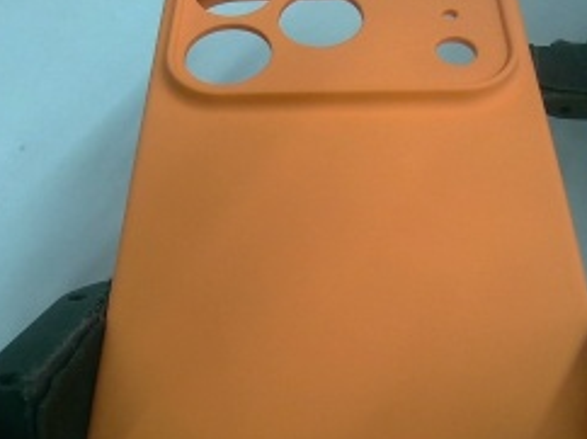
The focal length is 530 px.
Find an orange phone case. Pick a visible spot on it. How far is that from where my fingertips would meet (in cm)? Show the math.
Where the fingertips would meet: pixel (331, 311), depth ≈ 11.4 cm
Orange phone case: pixel (355, 406), depth ≈ 7.2 cm
Forward = object depth - fingertip depth = 7.2 - 11.4 = -4.2 cm
Right of the fingertips ≈ 0.0 cm
Down from the fingertips ≈ 1.0 cm
Straight-line distance = sqrt(forward^2 + right^2 + down^2) = sqrt((-4.2)^2 + 0.0^2 + 1.0^2) = 4.3 cm
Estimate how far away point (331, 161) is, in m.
0.085
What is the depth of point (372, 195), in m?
0.083
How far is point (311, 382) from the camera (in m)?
0.074
